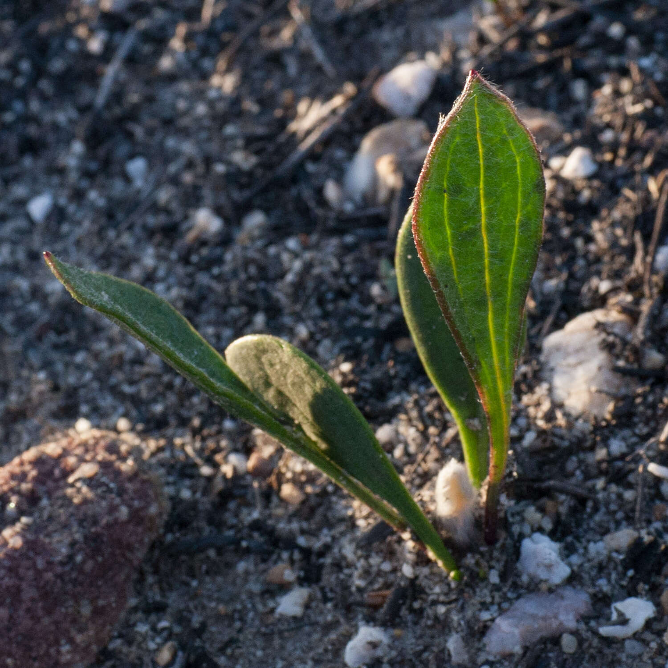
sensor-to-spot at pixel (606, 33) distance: 0.20 m
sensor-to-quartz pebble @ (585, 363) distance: 0.16 m
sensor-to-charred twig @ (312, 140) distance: 0.20 m
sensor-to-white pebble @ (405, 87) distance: 0.20 m
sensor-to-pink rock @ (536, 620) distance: 0.14 m
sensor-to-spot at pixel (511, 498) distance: 0.15 m
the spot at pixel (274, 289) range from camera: 0.19 m
